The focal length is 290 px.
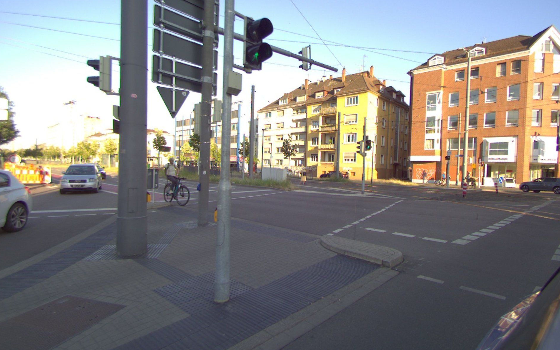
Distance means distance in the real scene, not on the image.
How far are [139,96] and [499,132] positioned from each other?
46448 millimetres

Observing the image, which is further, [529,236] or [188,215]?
[188,215]

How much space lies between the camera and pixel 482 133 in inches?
1584

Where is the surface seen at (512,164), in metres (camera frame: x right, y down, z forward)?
(35.71, -1.50, 45.58)

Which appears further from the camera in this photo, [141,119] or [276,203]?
[276,203]

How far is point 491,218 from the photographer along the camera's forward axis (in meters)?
9.45

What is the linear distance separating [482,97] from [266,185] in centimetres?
3662

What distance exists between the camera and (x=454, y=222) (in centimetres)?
861

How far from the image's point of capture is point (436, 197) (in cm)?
1618

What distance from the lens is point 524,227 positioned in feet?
26.4

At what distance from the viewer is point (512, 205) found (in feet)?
44.0

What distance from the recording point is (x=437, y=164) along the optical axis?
4408 cm

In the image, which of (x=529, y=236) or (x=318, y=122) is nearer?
(x=529, y=236)

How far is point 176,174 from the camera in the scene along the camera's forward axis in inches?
469

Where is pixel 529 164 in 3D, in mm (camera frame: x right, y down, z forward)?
(31242, -1248, 37079)

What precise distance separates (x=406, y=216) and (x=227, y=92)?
801 cm

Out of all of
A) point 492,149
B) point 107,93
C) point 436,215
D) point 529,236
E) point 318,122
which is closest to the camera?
point 107,93

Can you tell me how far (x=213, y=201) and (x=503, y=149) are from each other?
4129 centimetres

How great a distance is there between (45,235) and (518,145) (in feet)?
157

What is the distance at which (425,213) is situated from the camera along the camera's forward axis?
10.5m

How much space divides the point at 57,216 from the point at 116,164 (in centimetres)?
5115

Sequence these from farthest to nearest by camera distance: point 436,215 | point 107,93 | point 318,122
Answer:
point 318,122
point 436,215
point 107,93

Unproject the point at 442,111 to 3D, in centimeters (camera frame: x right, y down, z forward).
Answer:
(2378, -901, 4320)
